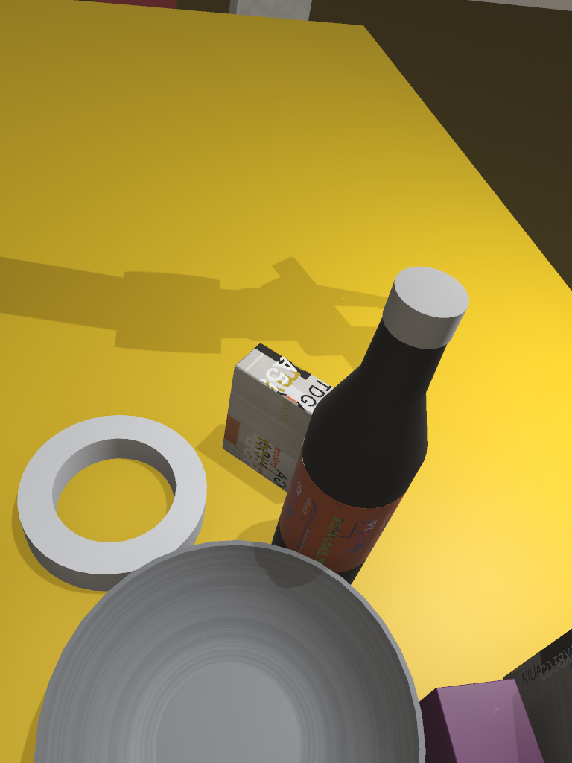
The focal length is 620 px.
| foreground pick, the bottle at 371,428 vs the box at 270,413 | The bottle. |
| sensor-to-point at 568,632 distance | 32.0 cm. |
| camera-to-point at 390,445 distance | 28.1 cm. |
| sensor-to-point at 529,66 distance | 379.3 cm. |
